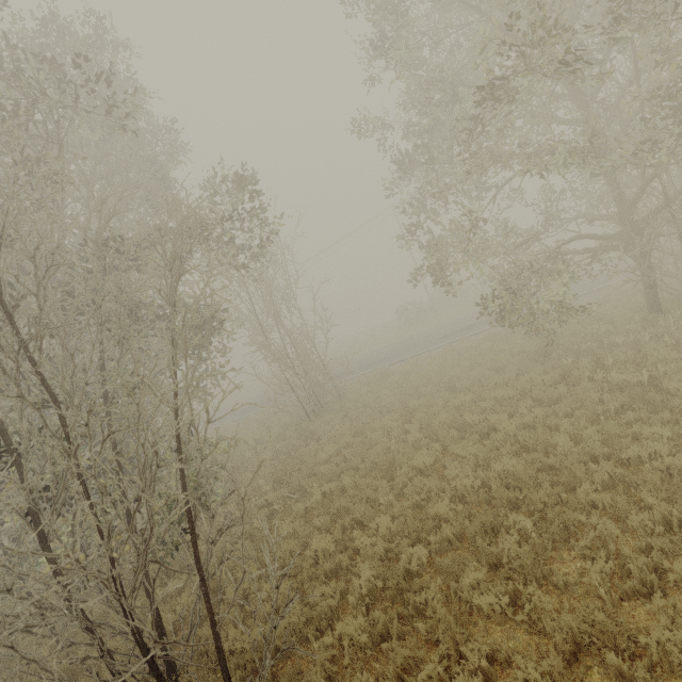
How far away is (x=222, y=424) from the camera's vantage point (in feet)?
81.4

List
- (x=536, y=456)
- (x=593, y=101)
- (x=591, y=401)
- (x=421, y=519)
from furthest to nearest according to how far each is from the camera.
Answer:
(x=593, y=101), (x=591, y=401), (x=536, y=456), (x=421, y=519)

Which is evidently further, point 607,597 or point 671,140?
point 671,140

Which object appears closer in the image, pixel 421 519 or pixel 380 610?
pixel 380 610

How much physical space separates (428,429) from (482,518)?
4.30 m

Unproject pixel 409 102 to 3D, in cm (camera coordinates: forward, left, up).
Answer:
(1252, -252, 874)

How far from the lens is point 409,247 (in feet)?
46.6

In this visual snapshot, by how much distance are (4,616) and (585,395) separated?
11.8 metres

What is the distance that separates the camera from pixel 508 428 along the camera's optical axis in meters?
8.45

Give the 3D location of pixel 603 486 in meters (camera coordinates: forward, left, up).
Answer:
(6.22, -4.79, -2.65)

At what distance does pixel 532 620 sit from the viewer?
15.2ft

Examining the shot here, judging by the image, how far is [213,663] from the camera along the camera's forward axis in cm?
578

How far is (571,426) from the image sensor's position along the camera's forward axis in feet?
26.1

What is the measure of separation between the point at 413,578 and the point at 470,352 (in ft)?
38.4

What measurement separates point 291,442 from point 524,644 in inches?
459

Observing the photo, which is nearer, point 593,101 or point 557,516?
point 557,516

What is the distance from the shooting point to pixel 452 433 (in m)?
9.84

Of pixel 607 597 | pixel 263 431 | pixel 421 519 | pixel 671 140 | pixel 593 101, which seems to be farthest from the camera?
pixel 263 431

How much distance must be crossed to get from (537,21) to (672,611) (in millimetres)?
8783

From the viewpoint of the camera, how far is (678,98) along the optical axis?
7.55m

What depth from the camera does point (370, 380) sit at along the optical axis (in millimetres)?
20359

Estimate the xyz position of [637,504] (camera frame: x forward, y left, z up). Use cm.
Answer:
(561, -488, -269)

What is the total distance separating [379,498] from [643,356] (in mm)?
8057
